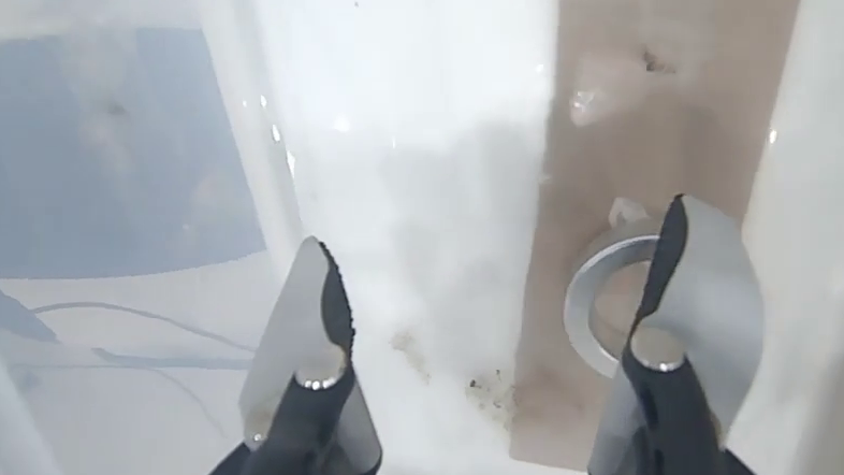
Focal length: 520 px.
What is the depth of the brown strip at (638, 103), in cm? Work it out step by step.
Actual size ~ 5.7 cm
Opposite edges: (551, 95), (771, 116)
Size in the image = sqrt((771 - 551)**2 + (116 - 95)**2) = 221 px
Distance = focal length * actual size / size in the image = 520 * 5.7 / 221 = 13.4 cm
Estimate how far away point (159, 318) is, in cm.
20.3
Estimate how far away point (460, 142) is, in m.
0.150
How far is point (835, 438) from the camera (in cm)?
16.2
